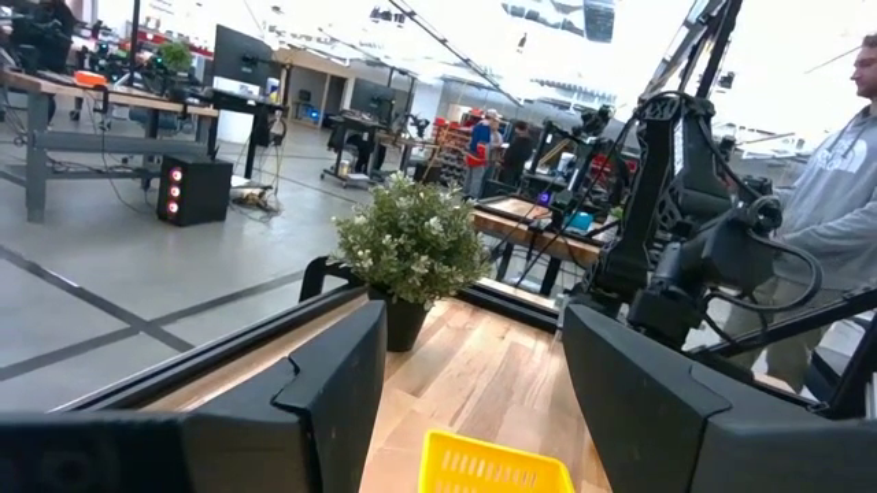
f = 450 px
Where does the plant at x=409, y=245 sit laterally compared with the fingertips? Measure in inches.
1.9 inches to the left

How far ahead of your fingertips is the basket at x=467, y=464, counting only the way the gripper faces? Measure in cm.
16.9 centimeters

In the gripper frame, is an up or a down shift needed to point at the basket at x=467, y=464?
down

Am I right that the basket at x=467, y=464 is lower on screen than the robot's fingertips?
yes

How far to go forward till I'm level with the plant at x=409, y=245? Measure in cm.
37.4 centimeters

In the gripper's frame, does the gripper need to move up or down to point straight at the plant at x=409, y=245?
down

